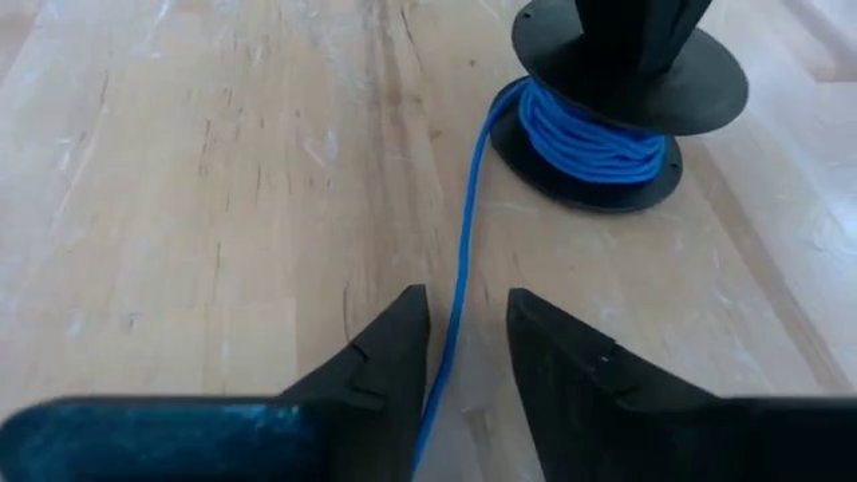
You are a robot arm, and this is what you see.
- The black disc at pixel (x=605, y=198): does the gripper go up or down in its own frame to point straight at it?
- Up
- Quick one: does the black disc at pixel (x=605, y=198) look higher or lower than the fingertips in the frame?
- Higher
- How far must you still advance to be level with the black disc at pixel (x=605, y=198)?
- 28 millimetres
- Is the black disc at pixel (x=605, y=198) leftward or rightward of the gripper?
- Right
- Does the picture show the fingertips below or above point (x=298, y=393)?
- Above
